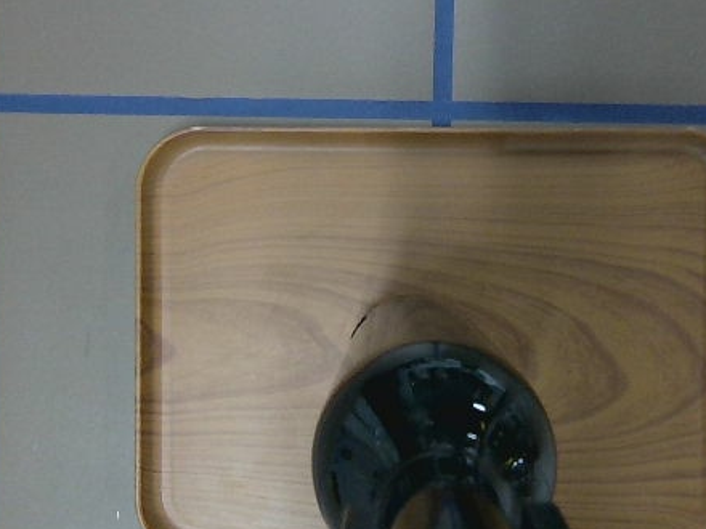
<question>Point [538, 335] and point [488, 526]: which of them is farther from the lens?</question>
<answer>point [538, 335]</answer>
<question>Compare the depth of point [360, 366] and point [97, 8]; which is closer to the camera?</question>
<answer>point [360, 366]</answer>
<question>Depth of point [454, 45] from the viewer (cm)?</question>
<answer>38.4</answer>
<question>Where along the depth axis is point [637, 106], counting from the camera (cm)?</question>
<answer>37.7</answer>
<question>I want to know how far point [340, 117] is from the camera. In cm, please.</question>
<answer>38.7</answer>
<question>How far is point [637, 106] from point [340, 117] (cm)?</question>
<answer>15.4</answer>
